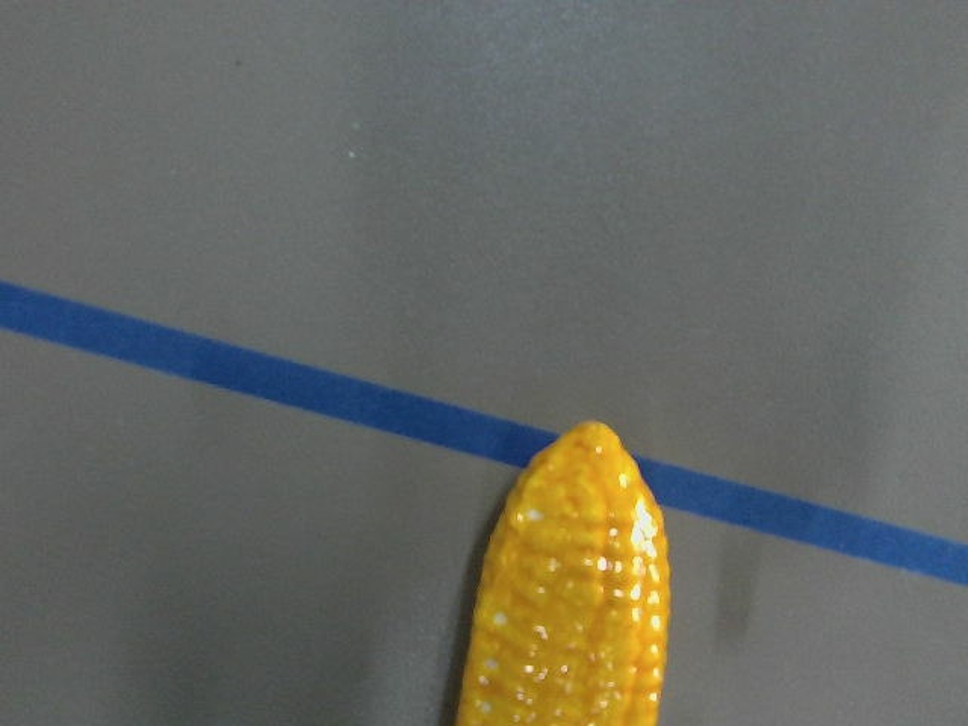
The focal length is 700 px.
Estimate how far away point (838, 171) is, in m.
0.155
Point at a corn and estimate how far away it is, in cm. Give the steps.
Position in the image: (569, 634)
Endpoints: (484, 567), (668, 594)
Apparent span = √((668 − 484)² + (594 − 567)²) = 186 px
Physical span ≈ 3.6 cm
Distance = focal length × physical span ÷ apparent span = 700 × 3.6 ÷ 186 = 13.5 cm
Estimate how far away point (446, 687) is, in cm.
16.5
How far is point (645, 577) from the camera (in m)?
0.130
